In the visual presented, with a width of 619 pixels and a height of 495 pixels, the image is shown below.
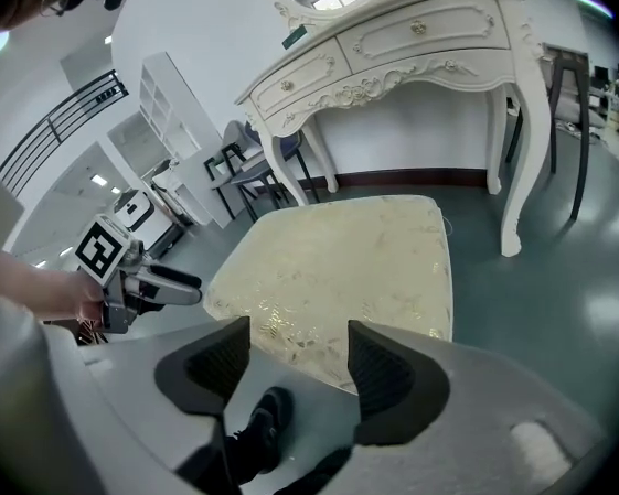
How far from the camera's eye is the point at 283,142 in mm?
932

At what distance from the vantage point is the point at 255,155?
909 mm

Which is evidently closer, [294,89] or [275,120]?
[294,89]

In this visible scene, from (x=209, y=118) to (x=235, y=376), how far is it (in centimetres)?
193.7

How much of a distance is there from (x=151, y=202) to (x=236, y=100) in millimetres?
2652

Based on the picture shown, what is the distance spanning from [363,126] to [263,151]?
1.975 feet

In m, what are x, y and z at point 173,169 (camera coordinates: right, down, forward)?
(-1.168, -0.675, 1.093)

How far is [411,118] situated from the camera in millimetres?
592

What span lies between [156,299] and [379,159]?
108.4cm

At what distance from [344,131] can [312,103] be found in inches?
19.25

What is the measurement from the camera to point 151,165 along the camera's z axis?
223.9 cm

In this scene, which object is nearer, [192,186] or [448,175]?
[448,175]

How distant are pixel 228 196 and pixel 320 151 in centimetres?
108.7

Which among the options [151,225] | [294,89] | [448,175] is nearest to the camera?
[294,89]

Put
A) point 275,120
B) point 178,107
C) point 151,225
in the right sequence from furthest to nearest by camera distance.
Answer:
1. point 151,225
2. point 178,107
3. point 275,120

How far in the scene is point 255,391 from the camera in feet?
1.567

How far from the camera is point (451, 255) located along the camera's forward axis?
0.520 meters

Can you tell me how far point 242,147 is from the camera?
112.1 centimetres

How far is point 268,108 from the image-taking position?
48.0 centimetres

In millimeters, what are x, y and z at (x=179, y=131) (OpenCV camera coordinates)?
(-1504, -1352, 1360)

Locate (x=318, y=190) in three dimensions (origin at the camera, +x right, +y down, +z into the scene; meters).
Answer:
(0.072, -0.447, 1.253)

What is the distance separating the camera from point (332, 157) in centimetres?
99.8

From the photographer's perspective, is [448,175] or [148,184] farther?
[148,184]
